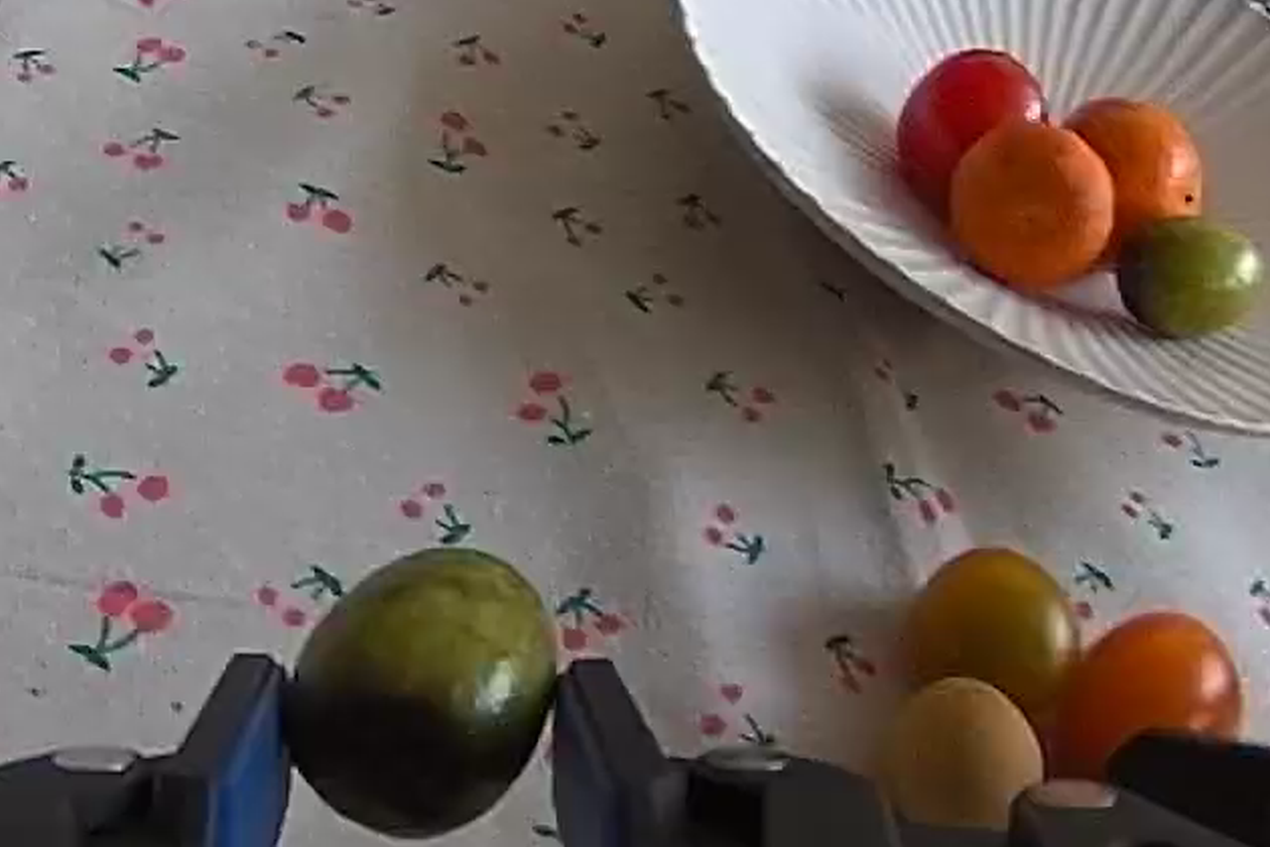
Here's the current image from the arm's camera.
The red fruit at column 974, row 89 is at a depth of 13 inches.
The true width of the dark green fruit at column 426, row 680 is 1 inch.
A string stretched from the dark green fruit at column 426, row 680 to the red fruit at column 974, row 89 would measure 10 inches.
